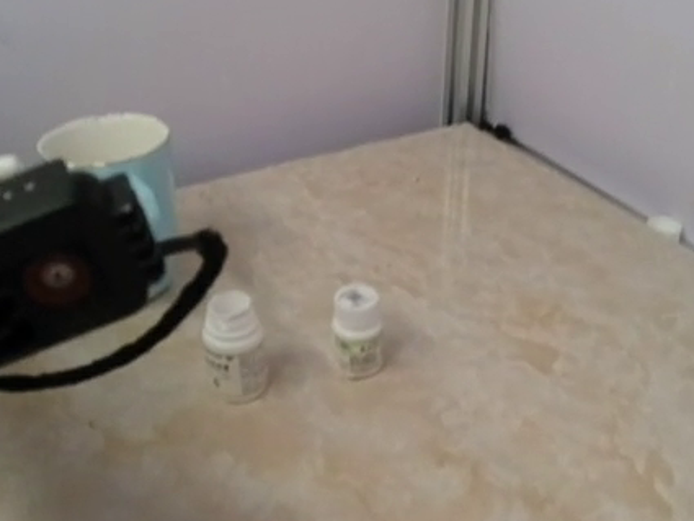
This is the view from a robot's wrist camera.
Figure out whether the point at 66,26 or the point at 301,480 is nearer the camera.
=> point at 301,480
Between the point at 652,284 and the point at 235,423, which is at greater depth?
=> point at 652,284
The point at 587,312 — depth in inches? Round it.
=> 21
What is the depth value of the point at 662,219 in inches? Round it.
=> 27
Straight-line distance, the point at 235,423 to the point at 66,26 in inches? Round it.
=> 15
What's the depth of the point at 169,293 in this frame in inches? Round it.
=> 22
